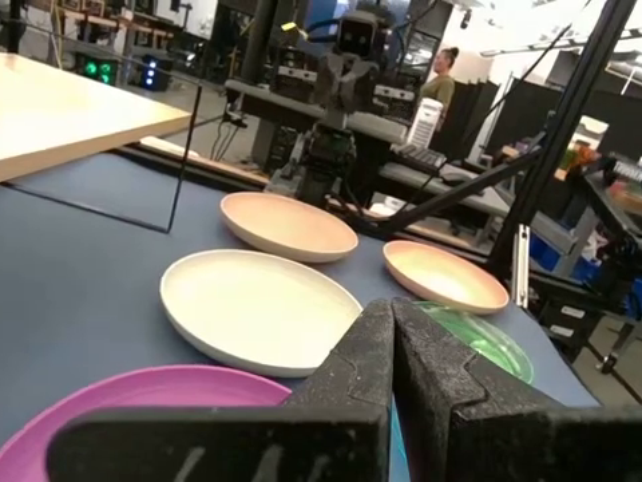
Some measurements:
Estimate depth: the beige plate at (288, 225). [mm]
617

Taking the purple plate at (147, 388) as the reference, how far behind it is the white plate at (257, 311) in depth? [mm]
138

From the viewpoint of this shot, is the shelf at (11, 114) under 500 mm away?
Yes.

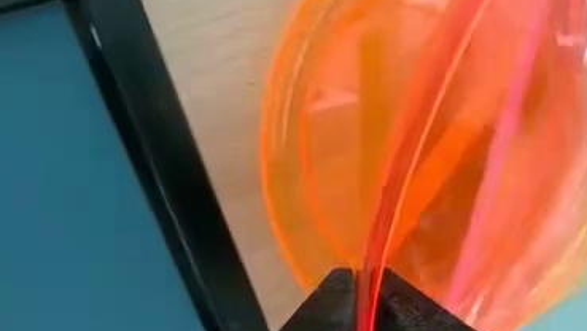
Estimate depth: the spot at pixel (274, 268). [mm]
163

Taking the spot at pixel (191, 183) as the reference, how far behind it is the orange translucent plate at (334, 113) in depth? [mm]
28

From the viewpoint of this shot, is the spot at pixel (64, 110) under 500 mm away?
Yes.

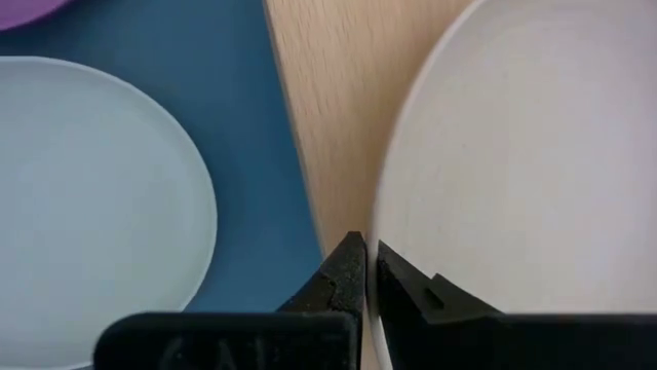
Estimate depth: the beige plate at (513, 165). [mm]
136

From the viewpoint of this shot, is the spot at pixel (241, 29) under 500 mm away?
Yes.

